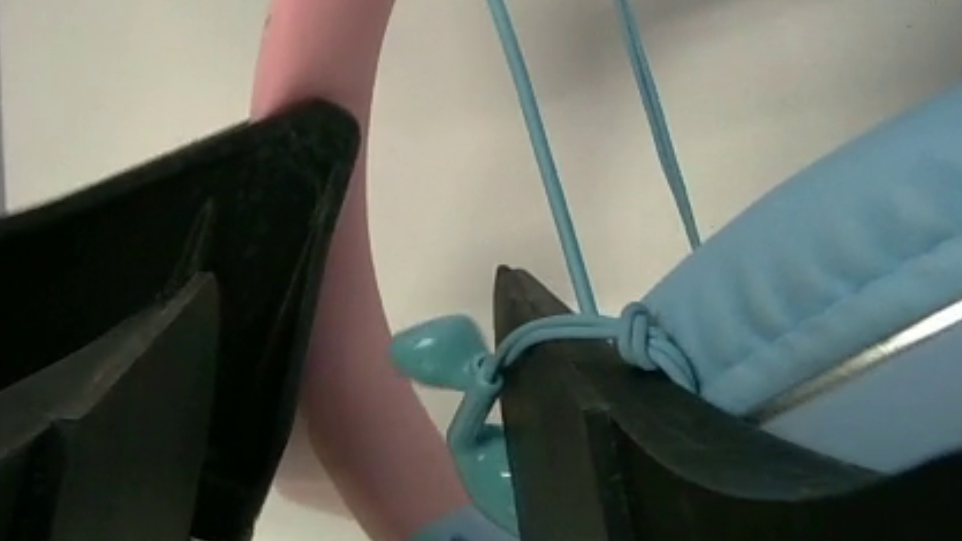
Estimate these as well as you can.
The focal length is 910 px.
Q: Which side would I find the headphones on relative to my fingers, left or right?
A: Right
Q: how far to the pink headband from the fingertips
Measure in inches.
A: 1.5 inches
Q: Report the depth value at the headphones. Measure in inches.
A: 3.3 inches
